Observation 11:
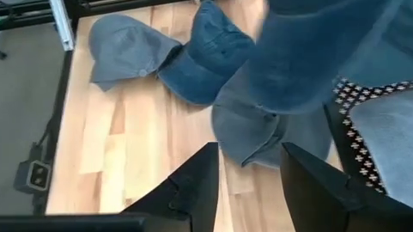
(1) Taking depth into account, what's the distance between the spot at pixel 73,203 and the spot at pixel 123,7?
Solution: About 48.2 cm
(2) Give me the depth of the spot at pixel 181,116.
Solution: About 55.9 cm
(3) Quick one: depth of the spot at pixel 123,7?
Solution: About 72.3 cm
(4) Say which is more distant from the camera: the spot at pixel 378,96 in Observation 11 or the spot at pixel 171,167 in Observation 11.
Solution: The spot at pixel 171,167 in Observation 11
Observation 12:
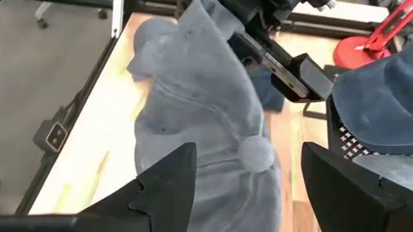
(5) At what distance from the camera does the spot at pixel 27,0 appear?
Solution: About 217.6 cm
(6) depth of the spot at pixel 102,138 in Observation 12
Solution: About 57.5 cm
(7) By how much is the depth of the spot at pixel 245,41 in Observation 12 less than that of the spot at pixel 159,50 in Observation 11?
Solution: 38.6 cm
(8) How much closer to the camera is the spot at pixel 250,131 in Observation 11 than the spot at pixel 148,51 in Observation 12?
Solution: 12.5 cm
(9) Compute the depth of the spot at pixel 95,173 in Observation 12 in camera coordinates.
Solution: About 53.5 cm
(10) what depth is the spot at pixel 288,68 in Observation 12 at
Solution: About 21.6 cm
